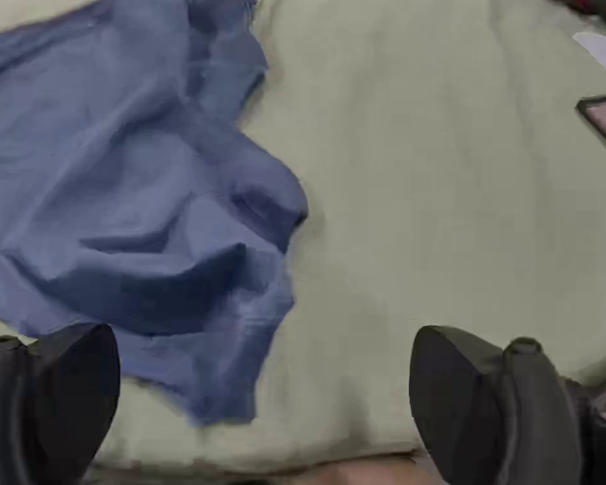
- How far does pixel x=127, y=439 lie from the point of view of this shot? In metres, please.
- 0.139 m
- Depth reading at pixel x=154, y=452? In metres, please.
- 0.138 m
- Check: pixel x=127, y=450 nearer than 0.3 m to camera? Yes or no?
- yes
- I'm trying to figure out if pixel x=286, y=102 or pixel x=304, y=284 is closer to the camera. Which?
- pixel x=304, y=284
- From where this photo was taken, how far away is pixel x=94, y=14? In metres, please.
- 0.352 m
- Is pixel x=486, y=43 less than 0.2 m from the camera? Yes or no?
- no
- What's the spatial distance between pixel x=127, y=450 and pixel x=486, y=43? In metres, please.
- 0.421 m
